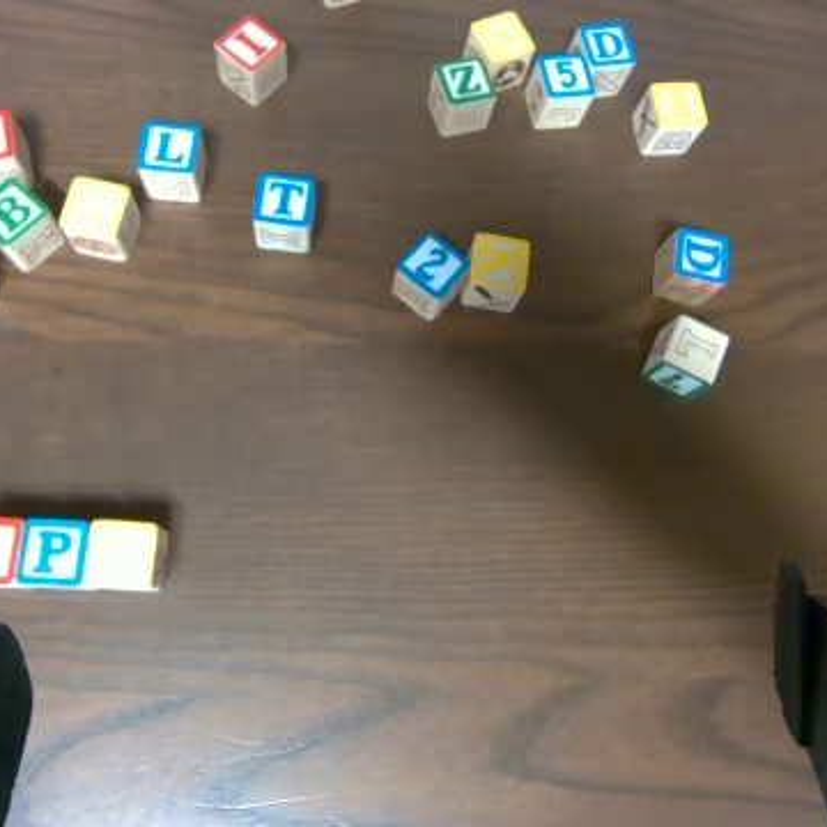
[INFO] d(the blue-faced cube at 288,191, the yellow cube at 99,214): 98 mm.
